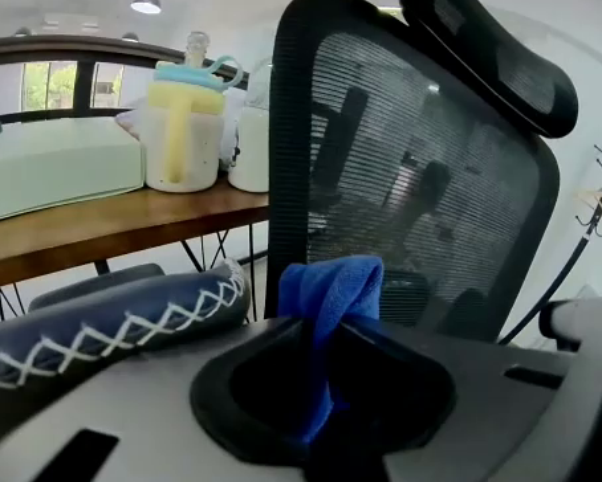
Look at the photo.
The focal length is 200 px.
> Estimate depth: the folded blue cloth located at [330, 288]. (Unit: mm) No need to be exact.
approximately 97 millimeters
> So how far away from us is pixel [353, 221] in this picture? (Unit: mm) No need to be exact.
approximately 191 millimeters
> In the actual world, pixel [180, 162] is how far from the folded blue cloth located at [330, 288]? (Unit: mm) No need to be exact.
approximately 210 millimeters
> What's the range from the camera to pixel [180, 162]? (Unit: mm) No need to be exact.
approximately 197 millimeters
> is pixel [430, 70] behind pixel [170, 117] depth-wise
Answer yes or no.
no
> Distance of pixel [397, 111] from the lens? (Unit: mm) No need to be exact.
approximately 161 millimeters
> In this image, is pixel [336, 127] over 320 millimeters away from the camera? Answer yes or no.
no
> Compute the depth of pixel [338, 137] in camera coordinates. (Unit: mm) No need to be exact.
approximately 164 millimeters
